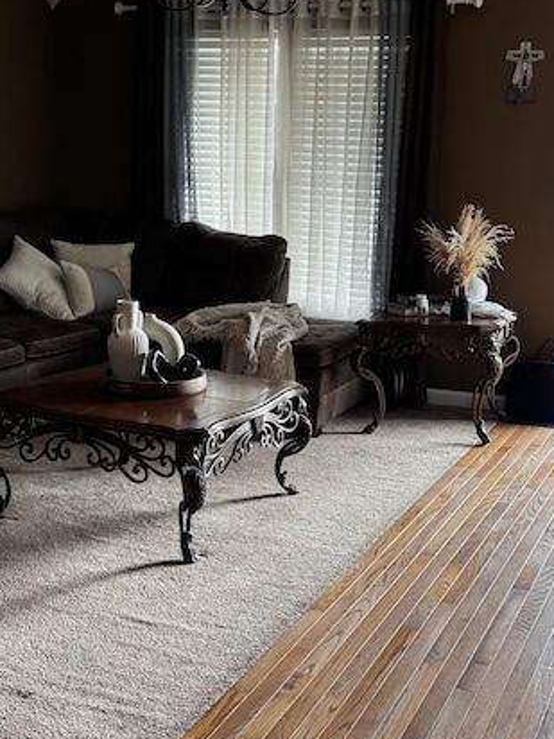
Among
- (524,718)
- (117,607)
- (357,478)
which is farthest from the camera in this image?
(357,478)

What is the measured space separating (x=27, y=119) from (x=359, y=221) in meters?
2.27

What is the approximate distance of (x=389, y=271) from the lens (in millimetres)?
6397

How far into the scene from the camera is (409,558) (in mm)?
3933

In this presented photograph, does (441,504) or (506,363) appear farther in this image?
(506,363)

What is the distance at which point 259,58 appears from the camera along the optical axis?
656cm

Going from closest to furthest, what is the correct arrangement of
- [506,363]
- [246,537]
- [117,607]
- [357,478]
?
1. [117,607]
2. [246,537]
3. [357,478]
4. [506,363]

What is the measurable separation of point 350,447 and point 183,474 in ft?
5.97

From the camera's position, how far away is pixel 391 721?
2.78m

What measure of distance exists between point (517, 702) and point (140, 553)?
4.83 ft

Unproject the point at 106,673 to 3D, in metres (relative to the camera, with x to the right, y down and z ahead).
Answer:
(-0.46, 0.83, 2.96)

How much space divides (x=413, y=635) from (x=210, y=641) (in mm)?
615

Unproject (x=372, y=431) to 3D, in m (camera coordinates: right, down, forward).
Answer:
(0.50, 0.33, 5.76)

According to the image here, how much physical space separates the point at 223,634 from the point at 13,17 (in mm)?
4851

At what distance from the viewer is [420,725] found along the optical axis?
2.77m

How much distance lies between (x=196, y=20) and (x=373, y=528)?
3756 mm

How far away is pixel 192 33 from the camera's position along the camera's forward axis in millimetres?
6690

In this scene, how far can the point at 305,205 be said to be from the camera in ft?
21.6

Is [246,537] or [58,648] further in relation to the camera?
[246,537]

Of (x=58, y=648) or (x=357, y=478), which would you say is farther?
(x=357, y=478)

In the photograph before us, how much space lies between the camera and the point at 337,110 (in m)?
6.43

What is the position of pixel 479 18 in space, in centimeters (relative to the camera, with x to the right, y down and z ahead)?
(112, -194, 615)

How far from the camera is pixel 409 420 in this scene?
608cm
